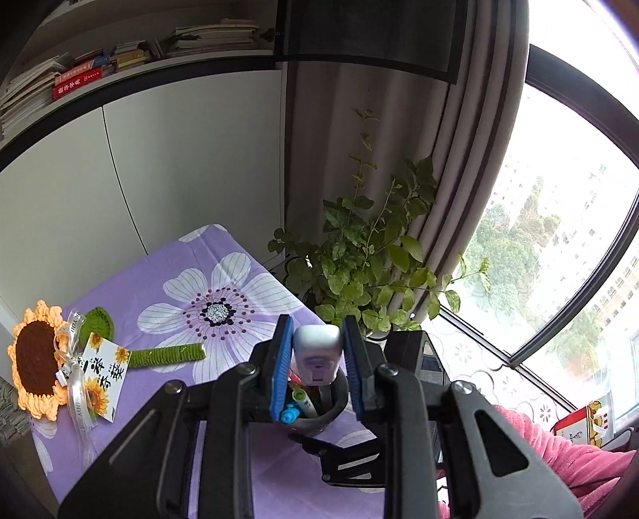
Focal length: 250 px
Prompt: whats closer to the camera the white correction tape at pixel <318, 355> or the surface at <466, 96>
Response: white correction tape at pixel <318, 355>

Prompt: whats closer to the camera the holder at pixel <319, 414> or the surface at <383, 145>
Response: holder at pixel <319, 414>

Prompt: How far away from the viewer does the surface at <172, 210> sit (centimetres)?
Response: 59

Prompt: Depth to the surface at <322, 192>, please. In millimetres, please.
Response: 840

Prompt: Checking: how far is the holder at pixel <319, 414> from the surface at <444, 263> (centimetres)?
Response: 60

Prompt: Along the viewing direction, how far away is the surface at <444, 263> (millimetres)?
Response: 649

